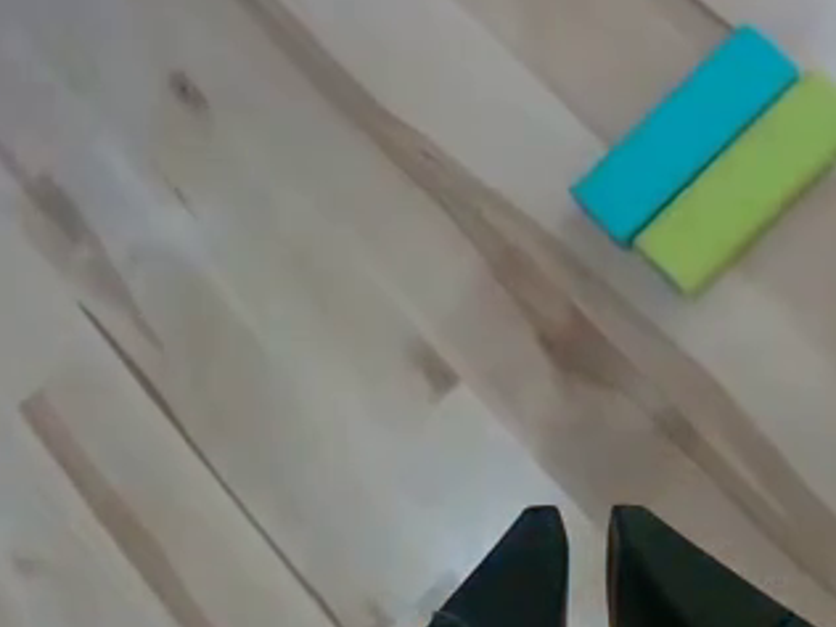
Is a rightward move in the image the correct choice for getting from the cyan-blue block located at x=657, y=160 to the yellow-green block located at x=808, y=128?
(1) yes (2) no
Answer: 1
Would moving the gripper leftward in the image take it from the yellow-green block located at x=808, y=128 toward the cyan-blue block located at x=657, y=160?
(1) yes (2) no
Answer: 1
